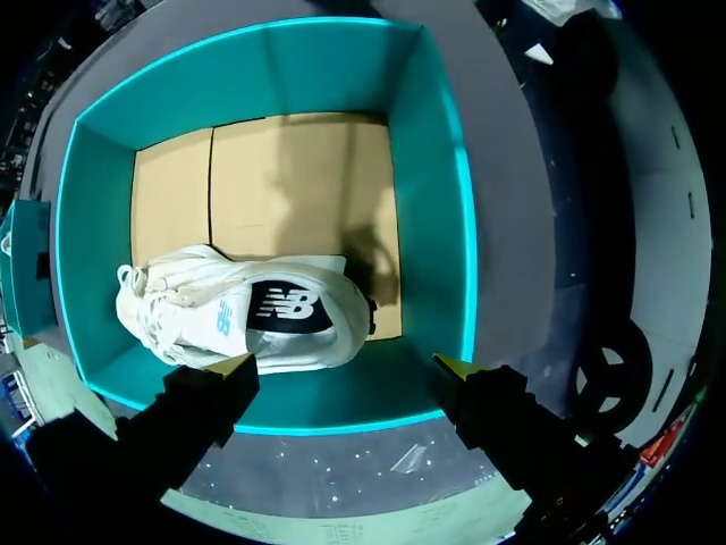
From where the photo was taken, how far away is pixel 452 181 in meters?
0.14

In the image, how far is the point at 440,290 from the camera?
0.17m

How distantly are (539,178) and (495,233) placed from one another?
0.496 feet

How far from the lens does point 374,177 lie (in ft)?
0.82

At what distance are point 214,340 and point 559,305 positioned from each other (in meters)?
0.51

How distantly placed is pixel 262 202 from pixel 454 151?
0.20 m

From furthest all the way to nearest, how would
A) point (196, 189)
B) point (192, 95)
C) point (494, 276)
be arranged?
1. point (494, 276)
2. point (196, 189)
3. point (192, 95)

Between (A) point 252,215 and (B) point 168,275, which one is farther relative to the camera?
(A) point 252,215

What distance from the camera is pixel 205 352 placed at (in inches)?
6.23

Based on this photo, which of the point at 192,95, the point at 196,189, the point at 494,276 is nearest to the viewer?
the point at 192,95

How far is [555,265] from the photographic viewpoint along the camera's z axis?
1.007 feet

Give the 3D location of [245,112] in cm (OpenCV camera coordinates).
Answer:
(-12.6, -18.2, 20.9)

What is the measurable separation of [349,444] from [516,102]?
0.62 metres

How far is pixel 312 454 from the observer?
0.924ft

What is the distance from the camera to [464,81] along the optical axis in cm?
25.1

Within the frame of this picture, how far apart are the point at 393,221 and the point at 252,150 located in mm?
182

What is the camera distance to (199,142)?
8.62 inches

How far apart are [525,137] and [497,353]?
35.3 centimetres

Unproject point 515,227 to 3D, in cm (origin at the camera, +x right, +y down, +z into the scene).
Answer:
(23.0, -6.4, 28.7)

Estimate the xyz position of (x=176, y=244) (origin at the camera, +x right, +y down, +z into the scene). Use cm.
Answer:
(-21.6, -3.3, 22.9)

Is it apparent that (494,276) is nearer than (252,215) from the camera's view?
No

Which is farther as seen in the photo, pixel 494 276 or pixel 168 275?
pixel 494 276

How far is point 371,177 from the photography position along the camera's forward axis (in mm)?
251
